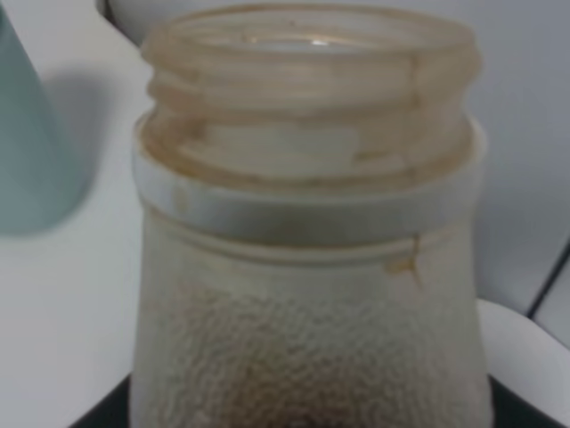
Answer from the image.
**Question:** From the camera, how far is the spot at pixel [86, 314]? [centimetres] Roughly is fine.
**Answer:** 21 cm from the camera.

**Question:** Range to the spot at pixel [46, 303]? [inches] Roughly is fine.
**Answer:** I'd say 9 in.

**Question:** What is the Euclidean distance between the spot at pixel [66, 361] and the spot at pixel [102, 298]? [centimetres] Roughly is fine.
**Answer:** roughly 3 cm

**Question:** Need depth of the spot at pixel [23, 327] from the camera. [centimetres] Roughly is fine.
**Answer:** Estimated at 21 cm.

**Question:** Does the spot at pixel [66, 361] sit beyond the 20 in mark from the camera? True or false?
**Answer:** False

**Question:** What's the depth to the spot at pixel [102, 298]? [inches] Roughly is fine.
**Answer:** Somewhere near 9 in.

